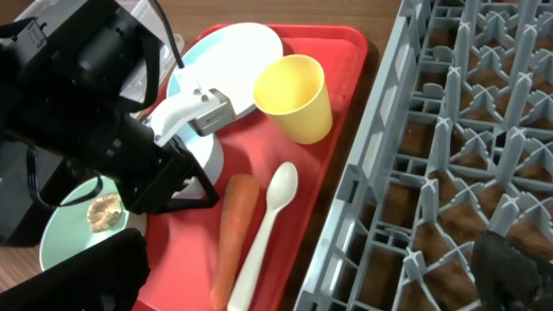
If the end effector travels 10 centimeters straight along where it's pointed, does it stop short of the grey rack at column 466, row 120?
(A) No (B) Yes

B

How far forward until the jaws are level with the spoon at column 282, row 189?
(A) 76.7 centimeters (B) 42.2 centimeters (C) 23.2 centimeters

C

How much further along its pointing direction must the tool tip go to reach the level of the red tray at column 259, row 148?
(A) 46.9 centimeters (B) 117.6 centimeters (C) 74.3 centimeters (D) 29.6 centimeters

D

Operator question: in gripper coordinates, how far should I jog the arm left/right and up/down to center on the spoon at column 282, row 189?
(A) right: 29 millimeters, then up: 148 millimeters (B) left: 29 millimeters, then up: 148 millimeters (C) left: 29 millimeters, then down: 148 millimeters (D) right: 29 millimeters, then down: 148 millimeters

C

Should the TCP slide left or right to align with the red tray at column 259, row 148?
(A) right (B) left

B

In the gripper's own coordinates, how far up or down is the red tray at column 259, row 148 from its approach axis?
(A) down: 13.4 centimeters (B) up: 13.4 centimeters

A

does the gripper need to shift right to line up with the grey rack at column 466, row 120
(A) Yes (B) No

A

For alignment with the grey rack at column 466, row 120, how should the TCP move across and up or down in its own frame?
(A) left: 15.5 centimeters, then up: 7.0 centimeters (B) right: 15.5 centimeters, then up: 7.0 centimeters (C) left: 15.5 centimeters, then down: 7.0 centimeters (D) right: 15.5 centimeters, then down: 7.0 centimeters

D

